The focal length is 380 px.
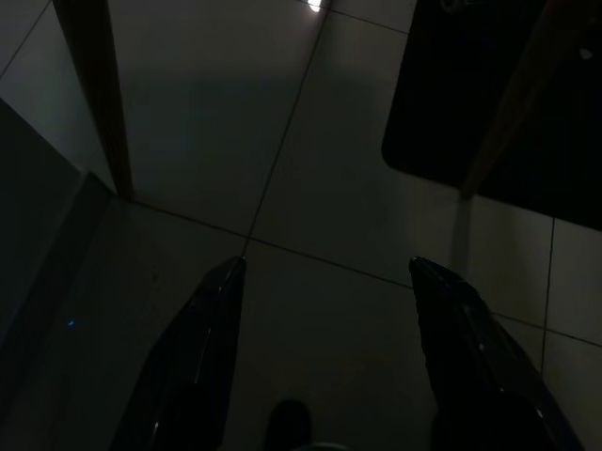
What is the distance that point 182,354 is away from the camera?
0.230 feet

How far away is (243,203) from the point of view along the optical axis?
77.2 cm

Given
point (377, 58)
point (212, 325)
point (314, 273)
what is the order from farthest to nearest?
1. point (377, 58)
2. point (314, 273)
3. point (212, 325)

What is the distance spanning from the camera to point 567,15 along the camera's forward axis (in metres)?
0.420

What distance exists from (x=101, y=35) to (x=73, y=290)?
0.484 m

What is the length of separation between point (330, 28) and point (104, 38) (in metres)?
0.636

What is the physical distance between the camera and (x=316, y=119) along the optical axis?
33.35 inches

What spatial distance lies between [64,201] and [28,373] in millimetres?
306

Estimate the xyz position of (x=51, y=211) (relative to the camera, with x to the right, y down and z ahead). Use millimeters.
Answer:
(-410, -22, 617)

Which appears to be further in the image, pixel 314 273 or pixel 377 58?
pixel 377 58

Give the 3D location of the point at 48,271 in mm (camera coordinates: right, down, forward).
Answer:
(-439, 81, 654)

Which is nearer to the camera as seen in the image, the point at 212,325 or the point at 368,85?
the point at 212,325

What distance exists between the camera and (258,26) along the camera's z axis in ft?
2.973

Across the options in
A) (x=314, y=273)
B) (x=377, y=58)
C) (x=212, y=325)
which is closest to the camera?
(x=212, y=325)

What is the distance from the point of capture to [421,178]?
817 mm

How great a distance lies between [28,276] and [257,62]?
0.636m

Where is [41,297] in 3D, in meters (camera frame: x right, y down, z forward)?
(-0.453, 0.127, 0.657)

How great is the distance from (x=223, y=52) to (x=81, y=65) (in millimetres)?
495

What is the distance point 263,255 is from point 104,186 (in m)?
0.341

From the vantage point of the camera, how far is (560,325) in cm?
73.2

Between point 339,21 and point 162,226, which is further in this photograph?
point 339,21

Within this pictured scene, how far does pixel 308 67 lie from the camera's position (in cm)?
88.4

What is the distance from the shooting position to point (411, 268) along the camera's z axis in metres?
0.120
